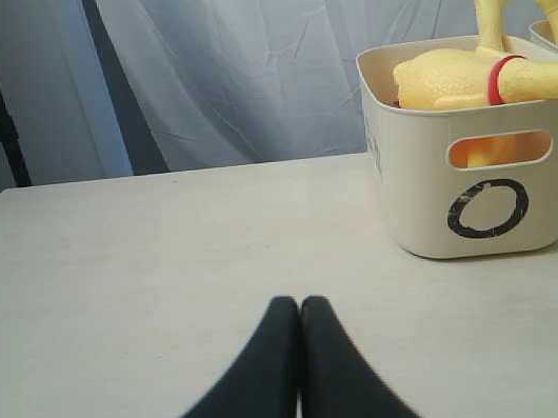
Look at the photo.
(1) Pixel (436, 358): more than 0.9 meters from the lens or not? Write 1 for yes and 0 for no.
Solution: 0
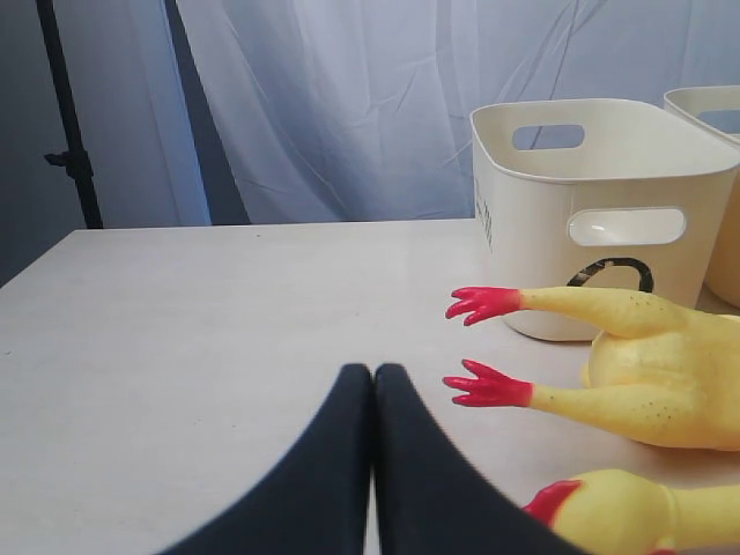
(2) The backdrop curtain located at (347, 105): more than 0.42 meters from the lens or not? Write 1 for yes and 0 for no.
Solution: 1
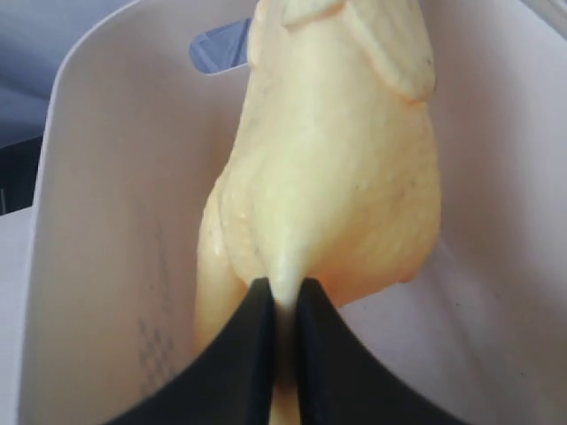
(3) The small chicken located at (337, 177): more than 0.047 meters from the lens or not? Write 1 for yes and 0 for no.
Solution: 1
